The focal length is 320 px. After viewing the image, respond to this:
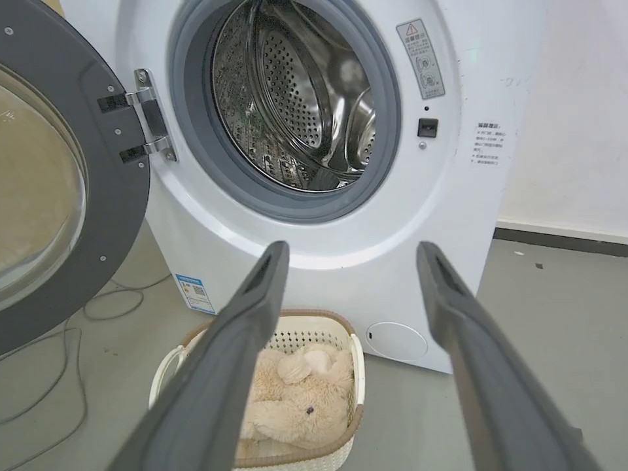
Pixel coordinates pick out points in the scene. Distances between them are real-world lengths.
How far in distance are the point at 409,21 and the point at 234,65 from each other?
50.4cm

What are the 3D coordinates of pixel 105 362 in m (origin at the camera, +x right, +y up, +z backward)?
(-0.452, -0.277, -0.733)

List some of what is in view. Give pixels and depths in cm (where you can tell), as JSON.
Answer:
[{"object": "machine", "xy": [335, 275], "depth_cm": 53.8}, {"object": "cable", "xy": [60, 366]}, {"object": "door", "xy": [118, 197], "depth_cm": 49.5}]

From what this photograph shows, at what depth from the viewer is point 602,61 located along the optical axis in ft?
1.874

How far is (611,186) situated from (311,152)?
29.82 inches

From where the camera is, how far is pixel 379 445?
0.525m

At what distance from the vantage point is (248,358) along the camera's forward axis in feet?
0.250

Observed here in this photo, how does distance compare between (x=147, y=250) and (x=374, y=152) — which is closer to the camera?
(x=374, y=152)

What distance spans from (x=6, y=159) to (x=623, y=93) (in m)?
1.043

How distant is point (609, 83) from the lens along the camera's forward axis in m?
0.586

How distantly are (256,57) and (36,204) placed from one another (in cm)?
54.3

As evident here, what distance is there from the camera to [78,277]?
48.7cm

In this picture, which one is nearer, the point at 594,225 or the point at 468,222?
the point at 468,222

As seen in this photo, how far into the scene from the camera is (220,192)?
0.560 m

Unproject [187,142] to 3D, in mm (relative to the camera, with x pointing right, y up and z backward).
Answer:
(-197, 146, -522)

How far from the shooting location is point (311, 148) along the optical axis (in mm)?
850

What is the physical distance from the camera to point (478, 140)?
0.333 m

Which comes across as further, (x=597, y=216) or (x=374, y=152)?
(x=597, y=216)
